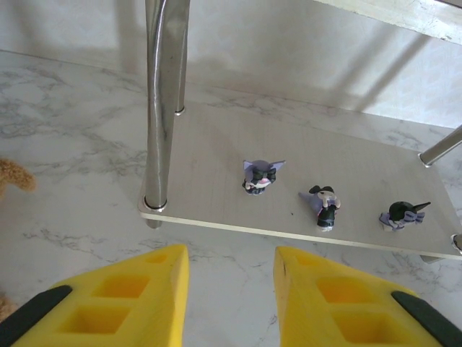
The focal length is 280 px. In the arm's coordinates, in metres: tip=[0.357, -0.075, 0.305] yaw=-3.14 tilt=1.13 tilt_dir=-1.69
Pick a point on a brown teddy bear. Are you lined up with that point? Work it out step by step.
Brown teddy bear: at (13, 173)
Going straight down, the gripper lands at: (167, 332)
Error right in the picture ≈ -0.208 m
Error up in the picture ≈ 0.153 m
Picture right, in the arm's axes = (cos(yaw), sin(yaw)) = (cos(-3.14), sin(-3.14)) = (-1.000, -0.002)
Picture up, in the arm's axes = (-sin(yaw), cos(yaw)) = (0.002, -1.000)
Move = error right * picture right + error up * picture up = -0.208 * (-1.000, -0.002) + 0.153 * (0.002, -1.000) = (0.208, -0.153) m
New position = tip + move = (0.357, -0.075) + (0.208, -0.153) = (0.565, -0.228) m
Length of the move = sqrt(0.208^2 + (-0.153)^2) = 0.258 m
Lined up (within 0.02 m)? 0.258 >= 0.02, so no
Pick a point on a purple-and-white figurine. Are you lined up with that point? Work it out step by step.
Purple-and-white figurine: at (325, 202)
Going straight down, the gripper lands at: (167, 332)
Error right in the picture ≈ 0.173 m
Error up in the picture ≈ 0.147 m
Picture right, in the arm's axes = (cos(yaw), sin(yaw)) = (cos(-3.14), sin(-3.14)) = (-1.000, -0.002)
Picture up, in the arm's axes = (-sin(yaw), cos(yaw)) = (0.002, -1.000)
Move = error right * picture right + error up * picture up = 0.173 * (-1.000, -0.002) + 0.147 * (0.002, -1.000) = (-0.173, -0.147) m
New position = tip + move = (0.357, -0.075) + (-0.173, -0.147) = (0.184, -0.222) m
Length of the move = sqrt((-0.173)^2 + (-0.147)^2) = 0.227 m
Lined up (within 0.02 m)? 0.227 >= 0.02, so no
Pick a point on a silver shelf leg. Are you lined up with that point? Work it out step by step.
Silver shelf leg: at (167, 16)
Going straight down, the gripper lands at: (167, 332)
Error right in the picture ≈ -0.040 m
Error up in the picture ≈ 0.120 m
Picture right, in the arm's axes = (cos(yaw), sin(yaw)) = (cos(-3.14), sin(-3.14)) = (-1.000, -0.002)
Picture up, in the arm's axes = (-sin(yaw), cos(yaw)) = (0.002, -1.000)
Move = error right * picture right + error up * picture up = -0.040 * (-1.000, -0.002) + 0.120 * (0.002, -1.000) = (0.040, -0.120) m
New position = tip + move = (0.357, -0.075) + (0.040, -0.120) = (0.397, -0.195) m
Length of the move = sqrt(0.040^2 + (-0.120)^2) = 0.126 m
Lined up (within 0.02 m)? 0.126 >= 0.02, so no
